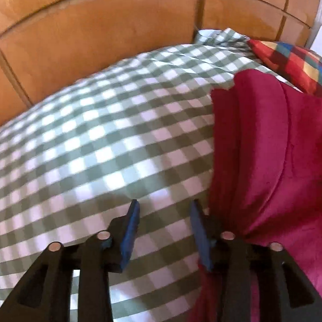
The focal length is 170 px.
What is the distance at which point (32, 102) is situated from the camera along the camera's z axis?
23.8 centimetres

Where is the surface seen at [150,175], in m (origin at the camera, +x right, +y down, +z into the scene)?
(-0.008, 0.012, 0.134)

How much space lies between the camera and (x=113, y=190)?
12.8 cm

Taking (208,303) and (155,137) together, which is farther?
(155,137)

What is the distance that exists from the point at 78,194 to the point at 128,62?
0.209 m

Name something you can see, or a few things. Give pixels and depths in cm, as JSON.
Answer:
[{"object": "green-and-white checked bedcover", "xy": [87, 134], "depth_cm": 15.7}]

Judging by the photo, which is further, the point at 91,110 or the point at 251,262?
the point at 91,110

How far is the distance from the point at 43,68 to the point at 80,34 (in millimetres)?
88

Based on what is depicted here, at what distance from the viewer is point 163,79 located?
0.644ft

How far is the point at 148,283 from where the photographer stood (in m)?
0.093

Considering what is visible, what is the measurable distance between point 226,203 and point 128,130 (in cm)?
10.9

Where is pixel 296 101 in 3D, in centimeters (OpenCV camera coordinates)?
(11.0, -4.9, 9.6)

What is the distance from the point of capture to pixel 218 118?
14.0cm

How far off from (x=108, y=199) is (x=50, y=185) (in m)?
0.063

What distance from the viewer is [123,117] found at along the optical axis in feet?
0.545

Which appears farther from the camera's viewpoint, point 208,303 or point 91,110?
point 91,110

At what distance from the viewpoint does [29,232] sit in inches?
4.21

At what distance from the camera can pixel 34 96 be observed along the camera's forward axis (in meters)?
0.232
